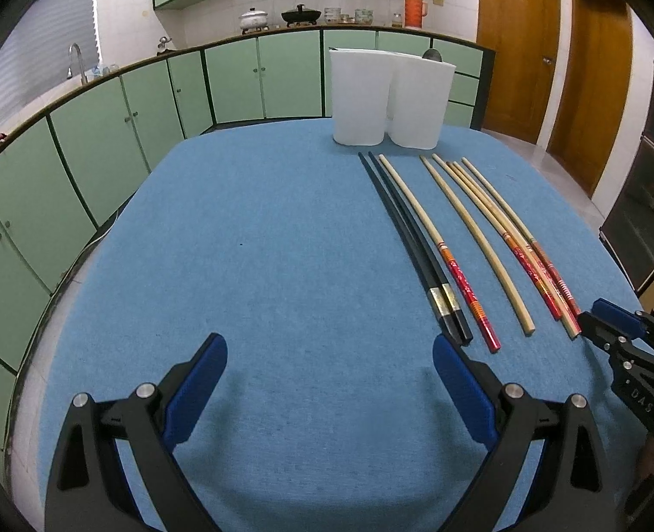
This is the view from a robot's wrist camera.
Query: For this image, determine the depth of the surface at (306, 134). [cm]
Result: 33.1 cm
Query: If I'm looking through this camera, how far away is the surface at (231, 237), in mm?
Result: 195 mm
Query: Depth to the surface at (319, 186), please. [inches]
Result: 9.3 in
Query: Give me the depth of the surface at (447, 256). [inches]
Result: 6.8 in
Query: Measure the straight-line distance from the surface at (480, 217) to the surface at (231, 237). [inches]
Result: 8.4 in
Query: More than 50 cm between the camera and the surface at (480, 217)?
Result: no
